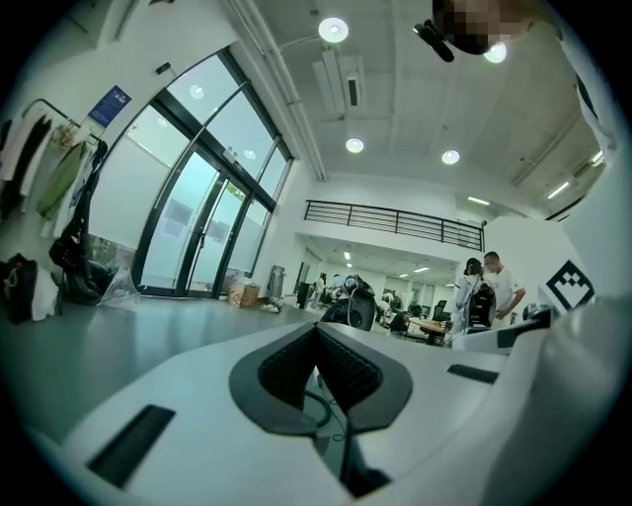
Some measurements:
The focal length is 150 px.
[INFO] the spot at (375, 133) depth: 4.16 m
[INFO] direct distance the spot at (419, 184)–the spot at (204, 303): 7.22 m
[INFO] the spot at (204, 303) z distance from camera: 2.31 m
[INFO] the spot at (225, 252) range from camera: 2.92 m
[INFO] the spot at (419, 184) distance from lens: 4.64 m
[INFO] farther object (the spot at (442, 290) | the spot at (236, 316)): the spot at (442, 290)
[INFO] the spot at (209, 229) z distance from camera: 2.46 m
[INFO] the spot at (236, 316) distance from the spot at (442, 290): 10.54 m
